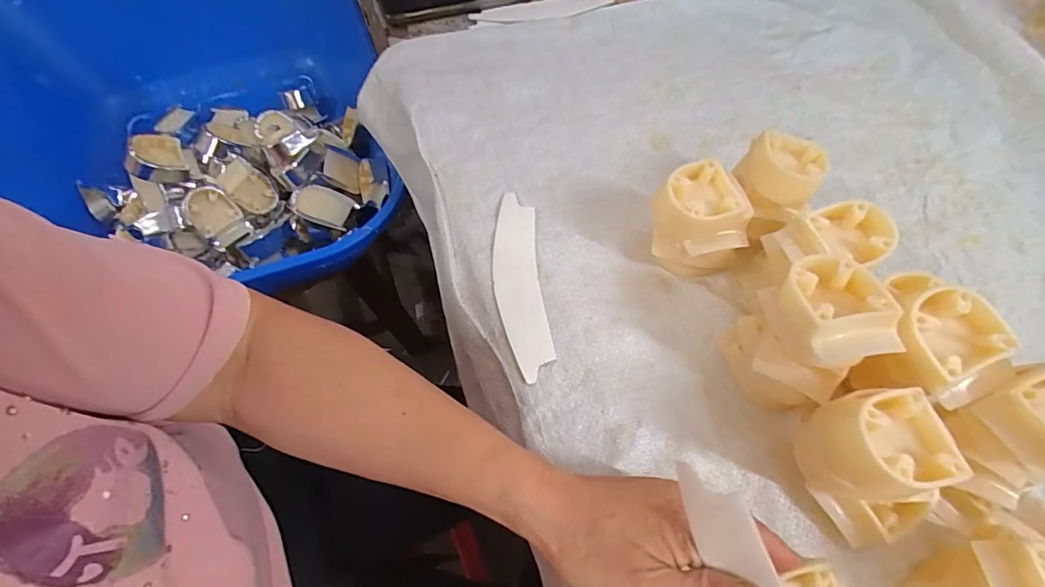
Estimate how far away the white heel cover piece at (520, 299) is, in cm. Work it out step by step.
Edges: (505, 193), (534, 383)
Real span ≈ 14.7 cm
Span in pixels = √((534 − 505)² + (383 − 193)²) = 192 px
Focal length ≈ 470 px
Depth = focal length × real span / span in pixels = 470 × 14.7 / 192 = 36.0 cm
